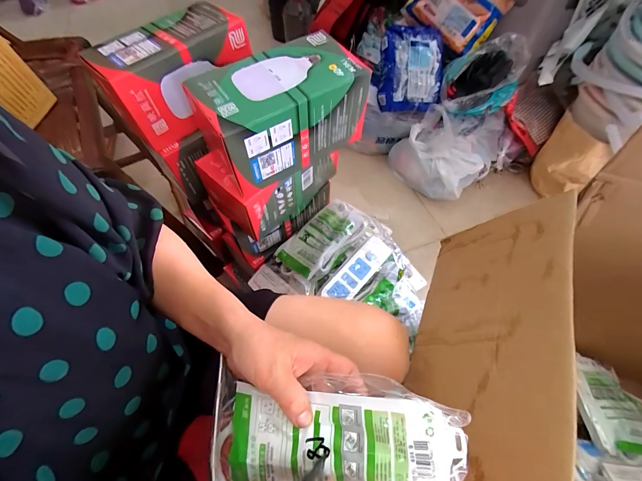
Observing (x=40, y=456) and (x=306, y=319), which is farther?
(x=306, y=319)

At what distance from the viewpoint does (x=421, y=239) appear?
94.2 centimetres

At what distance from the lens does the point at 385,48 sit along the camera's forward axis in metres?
0.890

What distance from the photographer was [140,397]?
268mm

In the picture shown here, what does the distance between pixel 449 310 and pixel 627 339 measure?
490 millimetres

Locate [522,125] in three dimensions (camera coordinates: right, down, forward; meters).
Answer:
(0.647, -0.370, 0.985)

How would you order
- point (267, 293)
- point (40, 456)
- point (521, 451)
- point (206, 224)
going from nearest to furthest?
point (40, 456), point (521, 451), point (267, 293), point (206, 224)

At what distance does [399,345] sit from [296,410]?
16.2cm

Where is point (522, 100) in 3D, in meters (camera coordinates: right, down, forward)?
(0.660, -0.459, 1.002)

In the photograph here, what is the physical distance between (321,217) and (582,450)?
680 mm

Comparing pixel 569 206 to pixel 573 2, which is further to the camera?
pixel 573 2

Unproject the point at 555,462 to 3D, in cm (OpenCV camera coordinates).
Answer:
(19.2, 18.2, 25.1)

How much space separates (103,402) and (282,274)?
39.4 cm

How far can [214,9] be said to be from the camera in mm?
478

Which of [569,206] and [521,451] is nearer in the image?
[521,451]

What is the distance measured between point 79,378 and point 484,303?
1.392 feet

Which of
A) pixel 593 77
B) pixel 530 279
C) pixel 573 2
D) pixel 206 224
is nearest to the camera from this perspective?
pixel 530 279

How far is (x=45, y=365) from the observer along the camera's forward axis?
194mm

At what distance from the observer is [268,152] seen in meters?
0.405

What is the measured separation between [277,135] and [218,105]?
77 millimetres

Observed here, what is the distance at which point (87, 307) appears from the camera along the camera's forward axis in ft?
0.717

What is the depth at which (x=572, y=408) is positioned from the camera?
0.865ft

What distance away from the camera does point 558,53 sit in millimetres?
916
